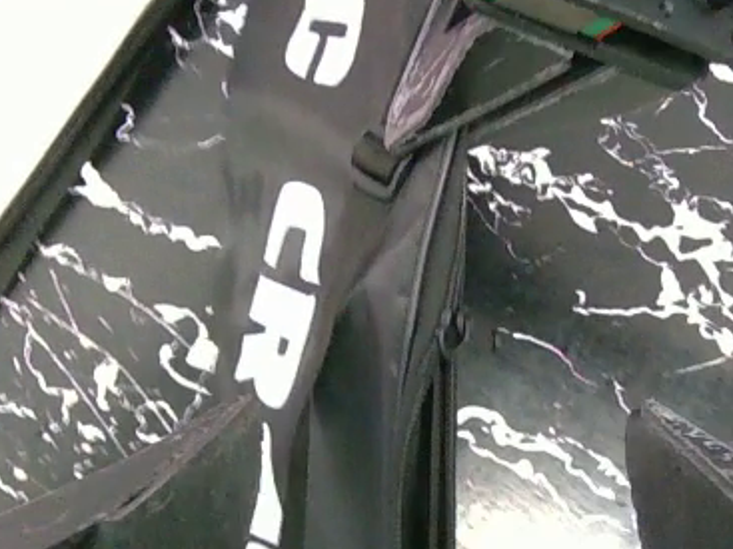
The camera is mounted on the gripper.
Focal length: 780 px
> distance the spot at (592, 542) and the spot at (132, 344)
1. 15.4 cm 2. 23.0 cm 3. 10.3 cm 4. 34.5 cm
2.
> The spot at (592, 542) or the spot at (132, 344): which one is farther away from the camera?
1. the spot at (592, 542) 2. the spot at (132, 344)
2.
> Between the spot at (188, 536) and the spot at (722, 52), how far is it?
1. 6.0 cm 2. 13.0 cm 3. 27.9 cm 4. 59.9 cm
2.
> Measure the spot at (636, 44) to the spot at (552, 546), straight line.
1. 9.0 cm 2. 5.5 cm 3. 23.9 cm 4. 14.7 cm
3.
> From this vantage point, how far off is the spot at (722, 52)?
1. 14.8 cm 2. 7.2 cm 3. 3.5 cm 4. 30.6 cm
1.
